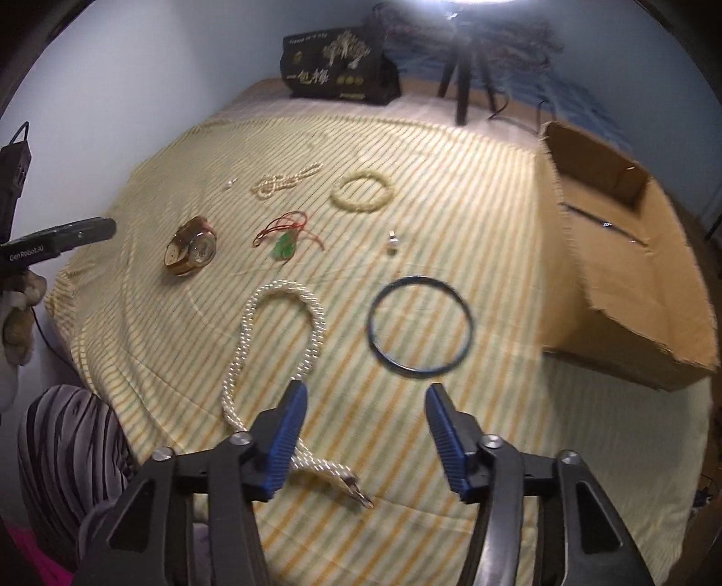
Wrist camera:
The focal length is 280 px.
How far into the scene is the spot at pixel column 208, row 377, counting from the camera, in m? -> 0.176 m
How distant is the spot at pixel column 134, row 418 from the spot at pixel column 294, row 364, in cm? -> 15.8 cm
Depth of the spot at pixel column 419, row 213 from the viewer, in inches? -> 8.8 in
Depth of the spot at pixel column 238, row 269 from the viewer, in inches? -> 8.6 in
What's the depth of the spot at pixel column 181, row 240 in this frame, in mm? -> 225 mm
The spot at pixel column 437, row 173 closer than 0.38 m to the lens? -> Yes
